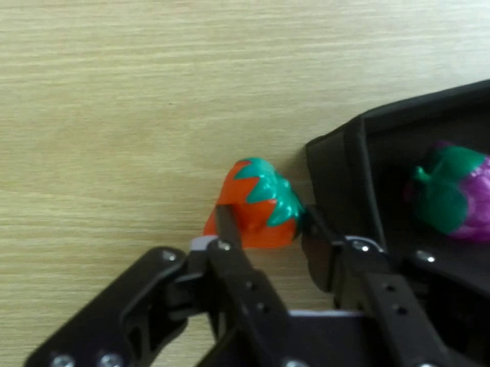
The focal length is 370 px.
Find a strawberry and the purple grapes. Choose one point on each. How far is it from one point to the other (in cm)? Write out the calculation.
Strawberry: pixel (258, 202), depth ≈ 16.6 cm
Purple grapes: pixel (488, 202), depth ≈ 18.0 cm
Gap across the image ≈ 11.3 cm
Depth gap = 18.0 − 16.6 = 1.4 cm
Total distance = √(gap across the image² + depth gap²) = √(11.3² + 1.4²) = 11.4 cm
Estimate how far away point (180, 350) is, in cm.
21.7
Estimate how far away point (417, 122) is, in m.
0.226
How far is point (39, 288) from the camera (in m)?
0.215
